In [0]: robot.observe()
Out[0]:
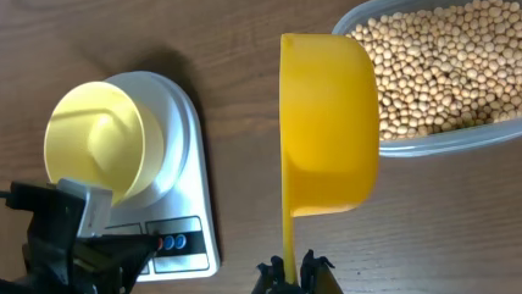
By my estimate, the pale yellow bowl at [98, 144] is 42.2 centimeters from the camera.
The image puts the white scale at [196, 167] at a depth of 39.5 centimeters.
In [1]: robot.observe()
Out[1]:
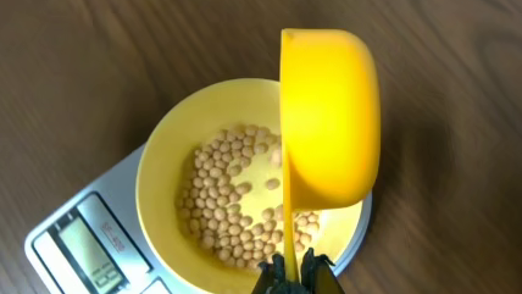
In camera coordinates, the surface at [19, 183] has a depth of 29.5 centimeters.
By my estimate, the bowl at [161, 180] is 22.6 centimeters from the camera.
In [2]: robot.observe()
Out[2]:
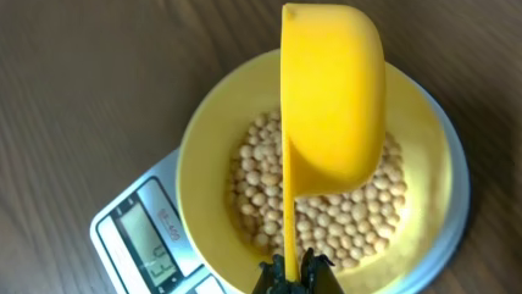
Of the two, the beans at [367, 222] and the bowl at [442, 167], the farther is the beans.
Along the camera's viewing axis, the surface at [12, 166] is 31.6 centimeters out.
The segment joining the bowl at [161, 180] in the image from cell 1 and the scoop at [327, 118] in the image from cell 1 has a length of 14.6 centimeters.
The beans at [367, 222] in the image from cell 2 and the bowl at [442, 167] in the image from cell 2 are 5.0 centimeters apart.
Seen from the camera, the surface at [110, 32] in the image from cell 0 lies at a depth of 48.0 centimeters.
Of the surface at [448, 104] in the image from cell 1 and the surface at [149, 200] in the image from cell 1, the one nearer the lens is the surface at [149, 200] in the image from cell 1.
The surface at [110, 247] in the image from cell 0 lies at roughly 35.1 centimeters from the camera.
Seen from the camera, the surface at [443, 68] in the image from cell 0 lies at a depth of 29.0 centimeters.
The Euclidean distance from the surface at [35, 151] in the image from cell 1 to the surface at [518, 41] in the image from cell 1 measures 40.1 centimeters.
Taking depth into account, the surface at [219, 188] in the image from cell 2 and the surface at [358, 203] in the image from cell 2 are 7.0 centimeters apart.
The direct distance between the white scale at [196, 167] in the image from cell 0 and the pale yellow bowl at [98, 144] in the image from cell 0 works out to 11.2 centimeters.
